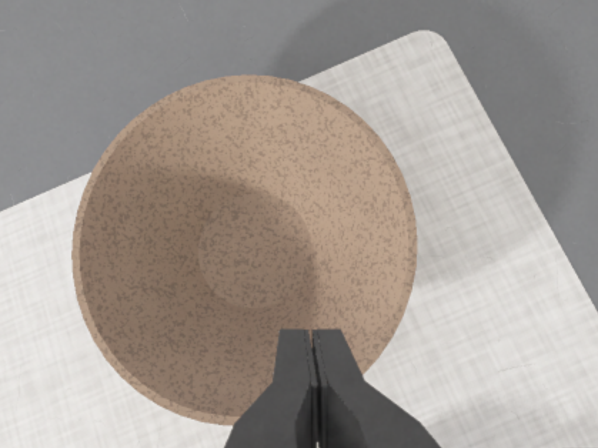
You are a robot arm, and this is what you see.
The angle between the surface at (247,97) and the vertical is 40 deg.
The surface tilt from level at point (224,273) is 0 deg.
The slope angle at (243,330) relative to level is 44 deg.
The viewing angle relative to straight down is 10 deg.
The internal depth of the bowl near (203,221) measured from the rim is 4.9 centimeters.
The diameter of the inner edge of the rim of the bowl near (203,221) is 15.7 centimeters.
